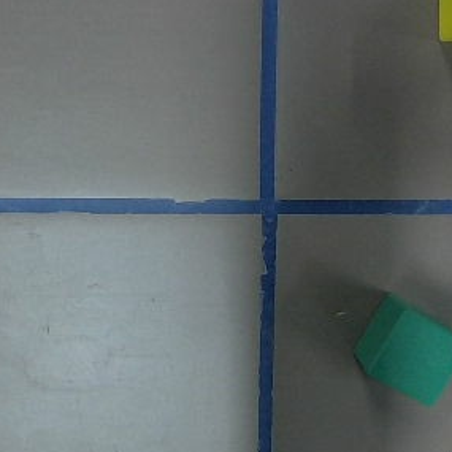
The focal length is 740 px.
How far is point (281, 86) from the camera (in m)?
0.479
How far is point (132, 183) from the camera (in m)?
0.489
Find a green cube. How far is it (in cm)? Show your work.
Position in the image: (406, 351)
Edge pixels: (368, 327), (451, 377)
Size in the image = sqrt((451 - 368)**2 + (377 - 327)**2) = 97 px
True size ~ 6.2 cm
Depth = focal length * true size / size in the image = 740 * 6.2 / 97 = 47.3 cm
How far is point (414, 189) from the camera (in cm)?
49.3
